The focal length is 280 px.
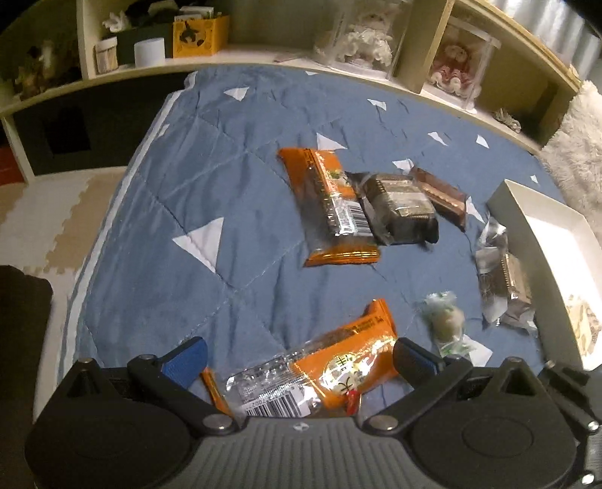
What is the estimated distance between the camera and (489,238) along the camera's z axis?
26.8 centimetres

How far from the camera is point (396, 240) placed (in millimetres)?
236

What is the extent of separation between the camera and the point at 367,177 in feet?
0.775

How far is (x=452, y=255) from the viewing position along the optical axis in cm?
25.6

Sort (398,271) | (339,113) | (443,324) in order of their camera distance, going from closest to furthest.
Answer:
(443,324) < (398,271) < (339,113)

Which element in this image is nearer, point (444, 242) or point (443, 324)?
point (443, 324)

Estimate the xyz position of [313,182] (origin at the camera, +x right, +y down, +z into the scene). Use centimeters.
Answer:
(1.1, -7.4, 21.7)

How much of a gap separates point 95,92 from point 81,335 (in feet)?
1.954

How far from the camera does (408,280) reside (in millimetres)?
224

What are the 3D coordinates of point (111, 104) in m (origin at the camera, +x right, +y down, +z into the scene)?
(-0.418, -0.376, 0.430)

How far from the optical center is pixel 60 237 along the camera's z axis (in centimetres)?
43.2

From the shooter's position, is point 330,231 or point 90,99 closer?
point 330,231

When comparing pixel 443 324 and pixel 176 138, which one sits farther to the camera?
pixel 176 138

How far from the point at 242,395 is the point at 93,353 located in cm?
10.3

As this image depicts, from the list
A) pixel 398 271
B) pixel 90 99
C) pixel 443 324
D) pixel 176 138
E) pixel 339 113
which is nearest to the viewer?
pixel 443 324

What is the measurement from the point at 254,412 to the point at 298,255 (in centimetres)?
11.6

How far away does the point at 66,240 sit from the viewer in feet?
1.411

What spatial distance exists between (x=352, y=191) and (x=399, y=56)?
512mm

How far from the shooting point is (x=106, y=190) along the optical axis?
518 mm

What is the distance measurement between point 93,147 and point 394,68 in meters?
0.735

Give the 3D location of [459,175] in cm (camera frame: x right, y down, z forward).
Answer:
(22.7, -14.1, 33.6)

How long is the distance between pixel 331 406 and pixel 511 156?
0.629 metres

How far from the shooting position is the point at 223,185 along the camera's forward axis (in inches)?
8.63
